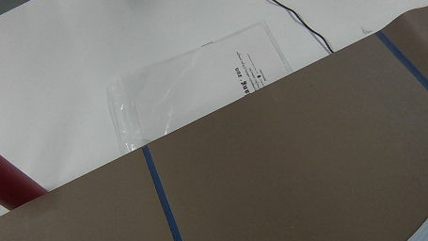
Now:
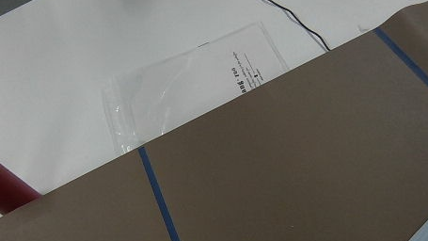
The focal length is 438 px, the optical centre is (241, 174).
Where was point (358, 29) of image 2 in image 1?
[361, 31]
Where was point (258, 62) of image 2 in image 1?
[261, 63]
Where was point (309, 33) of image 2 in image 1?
[313, 34]
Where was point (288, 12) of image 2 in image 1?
[291, 13]
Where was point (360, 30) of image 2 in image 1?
[363, 32]
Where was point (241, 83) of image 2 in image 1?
[244, 83]
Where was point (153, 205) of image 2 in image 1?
[155, 205]
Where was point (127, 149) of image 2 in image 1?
[131, 147]
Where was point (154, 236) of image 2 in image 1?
[155, 236]
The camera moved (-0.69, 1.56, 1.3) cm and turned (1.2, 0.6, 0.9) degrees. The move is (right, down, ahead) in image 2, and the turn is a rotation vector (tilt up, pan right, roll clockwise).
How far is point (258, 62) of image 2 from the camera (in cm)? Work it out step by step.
In image 1: (261, 63)
Lens distortion: small
Corrected for the turn = (261, 63) rotated by (-1.2, -0.6, -0.9) degrees = (255, 72)
Parallax in y = 72 - 62 = 10 px
Pixels from centre = 72 - 174 = -102 px
Depth = (focal length · move down - pixels from centre · move ahead) / parallax = (438 · 1.56 - (-102) · 1.3) / 10 = (683.28 - (-132.6)) / 10 = 815.88 / 10 = 81.6 cm
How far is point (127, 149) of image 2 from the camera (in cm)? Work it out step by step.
In image 1: (131, 147)
Lens distortion: small
Corrected for the turn = (131, 147) rotated by (-1.2, -0.6, -0.9) degrees = (126, 158)
Parallax in y = 158 - 149 = 9 px, too small to triangulate
Depth ≈ 79.0 cm
